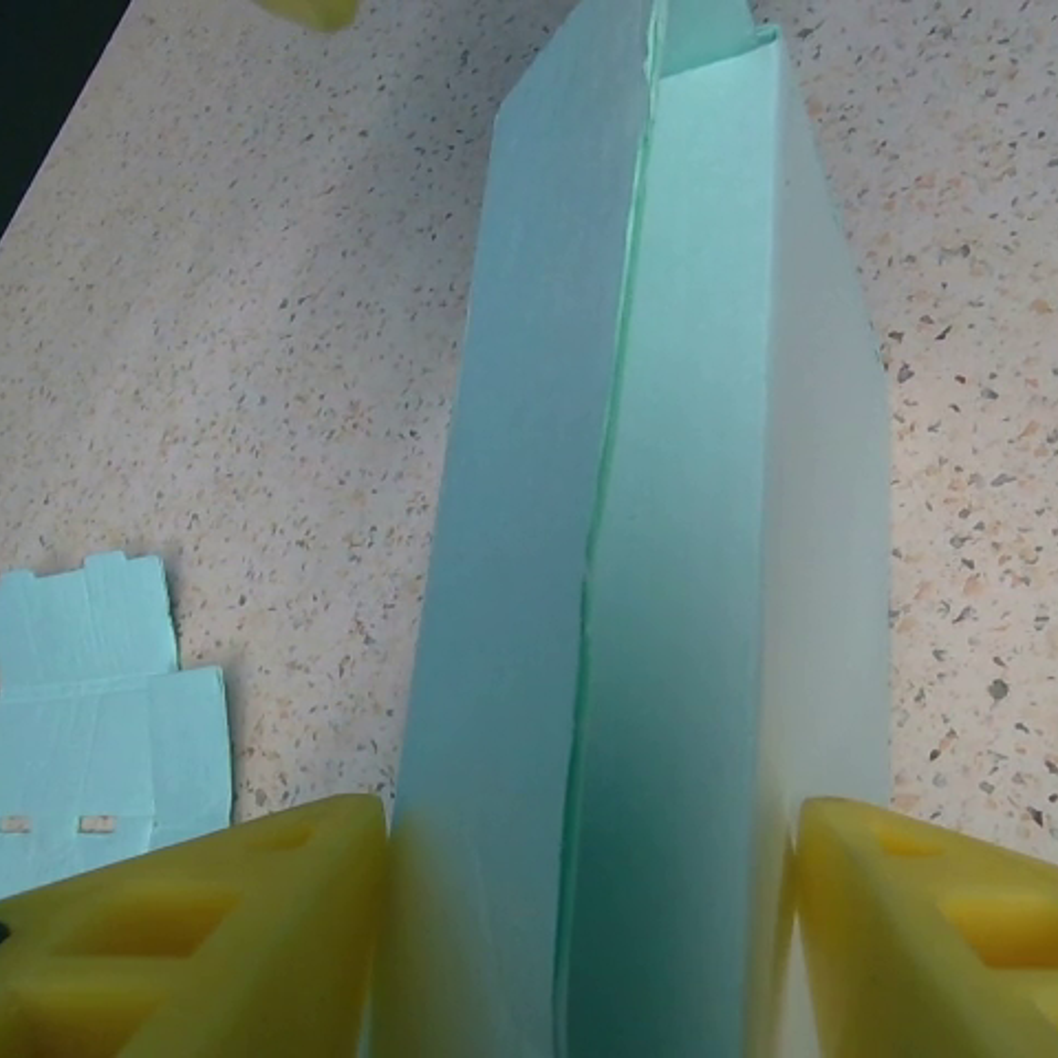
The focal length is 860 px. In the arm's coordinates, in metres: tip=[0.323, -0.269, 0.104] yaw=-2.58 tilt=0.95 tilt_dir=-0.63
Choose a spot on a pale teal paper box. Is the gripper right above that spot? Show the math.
Pale teal paper box: pixel (655, 638)
Going straight down, the gripper lands at: (591, 843)
Offset right in the picture ≈ 0.012 m
Offset up in the picture ≈ 0.019 m
Picture right, in the arm's axes = (cos(yaw), sin(yaw)) = (cos(-2.58), sin(-2.58)) = (-0.846, -0.533)
Picture up, in the arm's axes = (-sin(yaw), cos(yaw)) = (0.533, -0.846)
Move = offset right * picture right + offset up * picture up = 0.012 * (-0.846, -0.533) + 0.019 * (0.533, -0.846) = (0.000, -0.022) m
New position = tip + move = (0.323, -0.269) + (0.000, -0.022) = (0.323, -0.291) m
Length of the move = sqrt(0.000^2 + (-0.022)^2) = 0.022 m
Lined up (within 0.02 m)? 0.022 >= 0.02, so no
